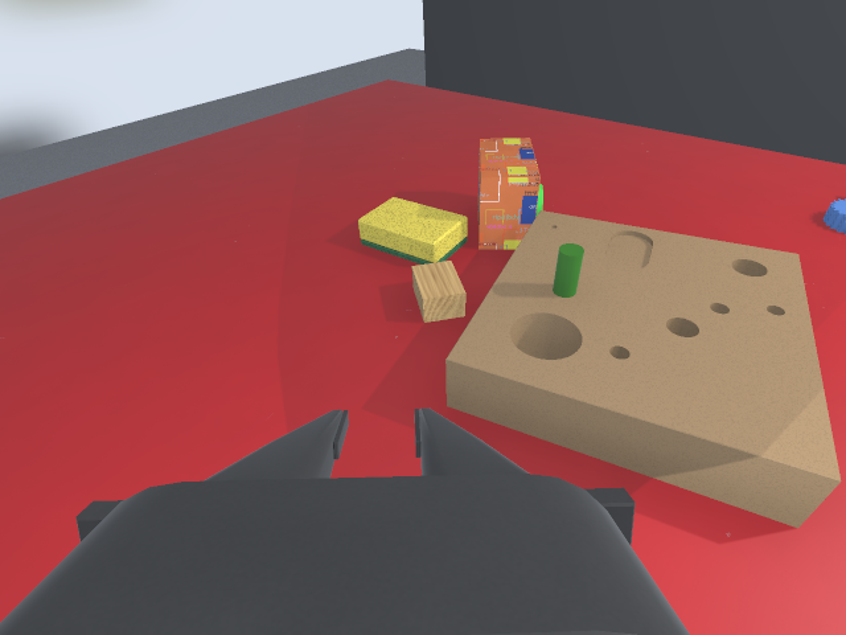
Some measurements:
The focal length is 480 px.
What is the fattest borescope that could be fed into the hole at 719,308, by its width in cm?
1.2 centimetres
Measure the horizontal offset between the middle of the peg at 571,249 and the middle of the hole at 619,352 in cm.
6.8 centimetres
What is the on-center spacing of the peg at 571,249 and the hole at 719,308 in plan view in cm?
10.1 centimetres
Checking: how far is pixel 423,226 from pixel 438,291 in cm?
10.0 centimetres
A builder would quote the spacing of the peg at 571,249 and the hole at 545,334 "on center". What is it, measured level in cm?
5.2 centimetres
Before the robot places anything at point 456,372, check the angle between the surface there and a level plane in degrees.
90°
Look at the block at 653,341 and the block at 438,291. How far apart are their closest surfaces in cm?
2.5 centimetres
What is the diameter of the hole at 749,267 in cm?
2.4 centimetres
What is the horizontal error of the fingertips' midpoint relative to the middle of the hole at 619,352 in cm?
17.1 centimetres
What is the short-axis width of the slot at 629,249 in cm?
3.2 centimetres
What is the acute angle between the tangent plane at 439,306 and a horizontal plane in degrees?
90°
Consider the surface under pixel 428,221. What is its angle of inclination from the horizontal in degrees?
0°
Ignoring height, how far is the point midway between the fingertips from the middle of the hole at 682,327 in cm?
22.2 centimetres
